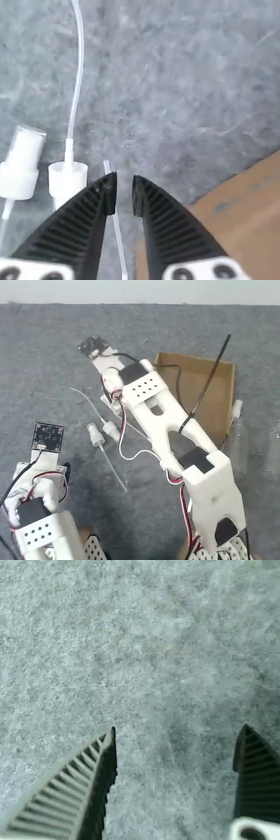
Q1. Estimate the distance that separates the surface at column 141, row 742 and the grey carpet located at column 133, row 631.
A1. 2.2 in

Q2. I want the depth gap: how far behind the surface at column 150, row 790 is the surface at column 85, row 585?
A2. 1.2 in

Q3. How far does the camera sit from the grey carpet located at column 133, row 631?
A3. 6.4 in

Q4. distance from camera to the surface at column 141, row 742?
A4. 6.0 in

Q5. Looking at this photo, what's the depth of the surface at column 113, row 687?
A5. 6.4 in

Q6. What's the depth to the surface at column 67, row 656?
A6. 6.8 in

